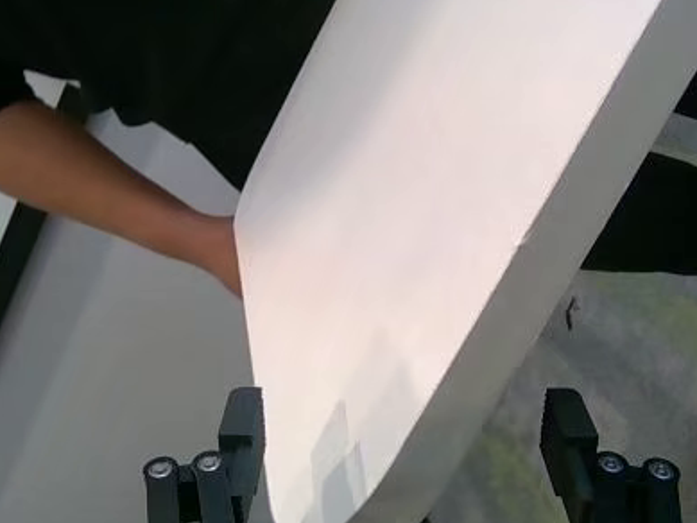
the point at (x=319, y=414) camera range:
21.1cm
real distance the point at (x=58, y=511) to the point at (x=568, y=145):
155.5cm
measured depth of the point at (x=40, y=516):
145.6cm
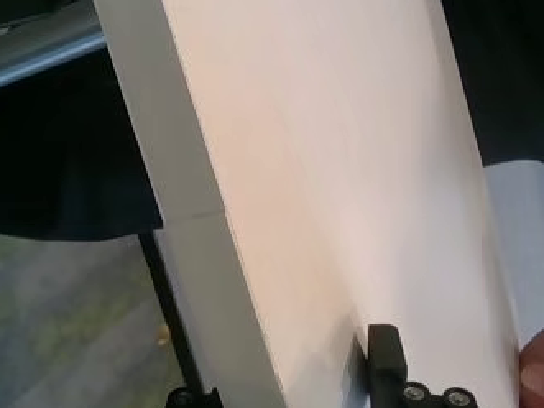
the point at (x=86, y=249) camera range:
130.9cm
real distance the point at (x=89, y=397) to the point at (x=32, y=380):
15.0cm
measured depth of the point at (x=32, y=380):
111.6cm
